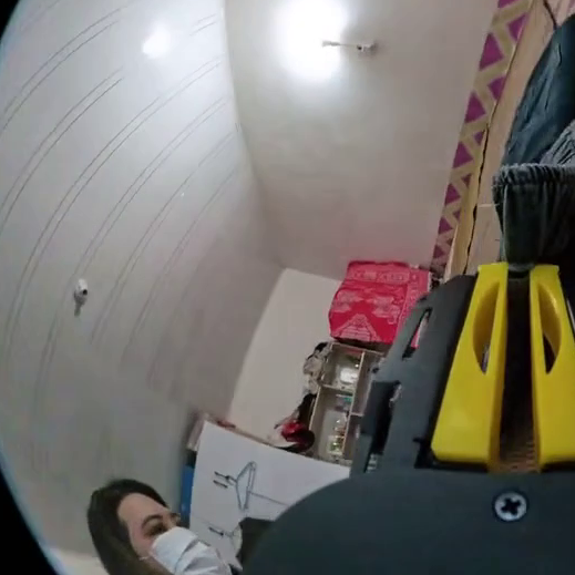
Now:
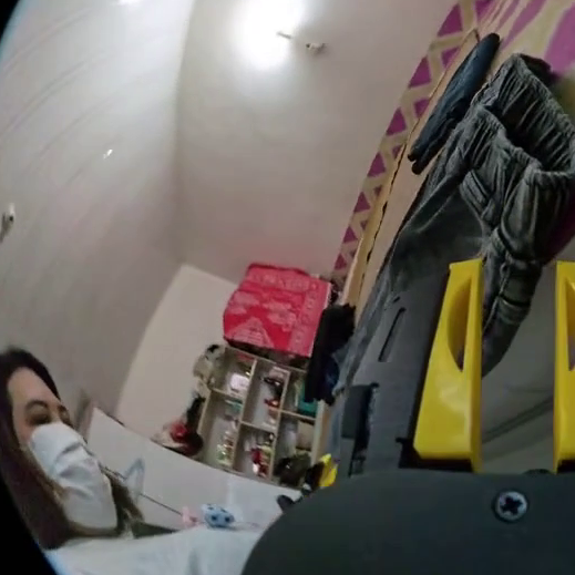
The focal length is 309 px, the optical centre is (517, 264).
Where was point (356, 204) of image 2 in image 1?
[446, 195]
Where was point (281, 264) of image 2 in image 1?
[381, 258]
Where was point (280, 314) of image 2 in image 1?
[384, 307]
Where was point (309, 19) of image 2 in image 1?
[352, 20]
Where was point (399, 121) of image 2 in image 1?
[476, 106]
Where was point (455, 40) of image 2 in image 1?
[520, 7]
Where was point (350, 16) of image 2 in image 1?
[397, 5]
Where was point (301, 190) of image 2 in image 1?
[387, 189]
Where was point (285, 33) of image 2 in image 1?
[331, 41]
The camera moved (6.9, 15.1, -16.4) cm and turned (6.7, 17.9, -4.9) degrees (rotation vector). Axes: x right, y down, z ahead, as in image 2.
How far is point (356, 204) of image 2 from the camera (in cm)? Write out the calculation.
Same point in image 1: (446, 195)
Lens distortion: too large to triangulate
Depth ≈ 260.5 cm
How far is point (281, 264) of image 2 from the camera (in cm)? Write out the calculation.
Same point in image 1: (381, 258)
Lens distortion: too large to triangulate
Depth ≈ 297.8 cm
